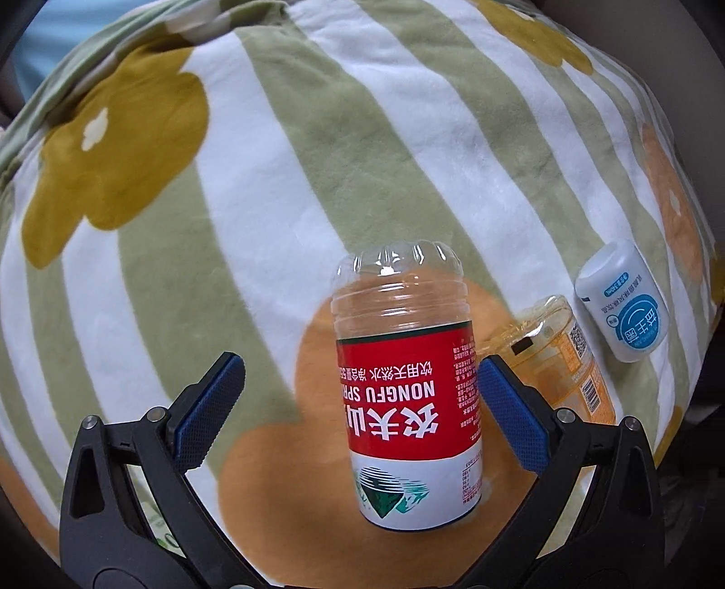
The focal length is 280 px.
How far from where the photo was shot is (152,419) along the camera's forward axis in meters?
0.06

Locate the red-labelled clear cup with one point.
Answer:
(403, 385)

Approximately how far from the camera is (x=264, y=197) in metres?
0.15

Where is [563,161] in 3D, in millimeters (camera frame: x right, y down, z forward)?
(195, -122, 200)

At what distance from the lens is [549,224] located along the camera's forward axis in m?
0.18

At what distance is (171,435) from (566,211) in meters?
0.28

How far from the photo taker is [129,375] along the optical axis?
11.9 cm

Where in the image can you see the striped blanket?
(271, 181)

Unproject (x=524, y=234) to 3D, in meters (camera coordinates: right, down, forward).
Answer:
(0.113, -0.037, 0.171)

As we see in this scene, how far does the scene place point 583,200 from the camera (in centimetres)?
19.6

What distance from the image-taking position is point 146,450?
48 mm

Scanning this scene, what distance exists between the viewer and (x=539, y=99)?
0.659 feet

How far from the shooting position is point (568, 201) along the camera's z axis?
0.624 feet
